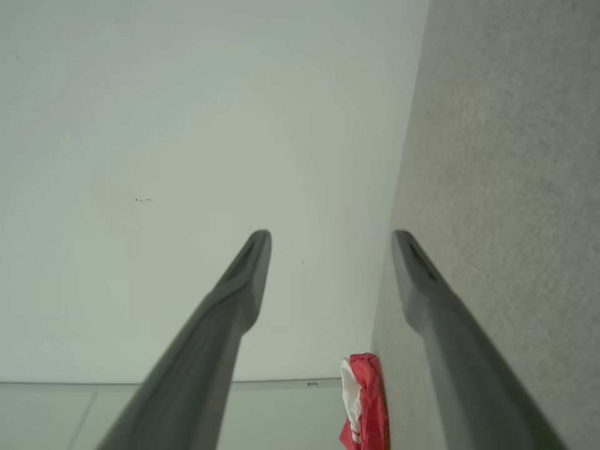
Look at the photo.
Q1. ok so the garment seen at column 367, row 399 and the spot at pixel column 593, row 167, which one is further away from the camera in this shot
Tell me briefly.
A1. The garment seen at column 367, row 399.

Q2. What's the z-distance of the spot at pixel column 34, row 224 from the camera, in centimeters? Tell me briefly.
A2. Roughly 75.0 centimeters.

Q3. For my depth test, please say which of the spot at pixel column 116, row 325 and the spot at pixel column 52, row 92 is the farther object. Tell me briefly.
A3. Farther: the spot at pixel column 116, row 325

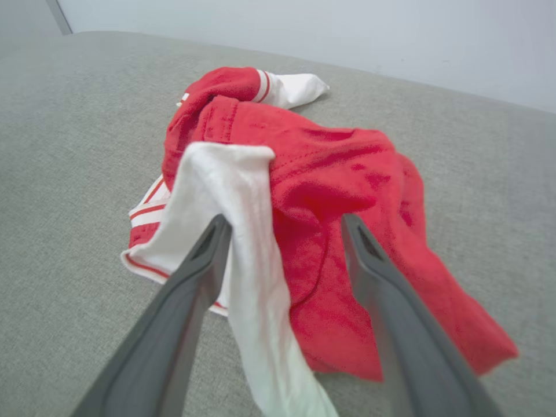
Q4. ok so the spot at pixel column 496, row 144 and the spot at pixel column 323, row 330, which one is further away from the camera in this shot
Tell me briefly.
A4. The spot at pixel column 496, row 144.

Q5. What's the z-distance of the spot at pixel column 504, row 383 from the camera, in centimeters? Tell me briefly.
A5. Roughly 14.3 centimeters.

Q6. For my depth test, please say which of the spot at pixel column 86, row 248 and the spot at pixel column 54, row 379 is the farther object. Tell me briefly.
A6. Farther: the spot at pixel column 86, row 248

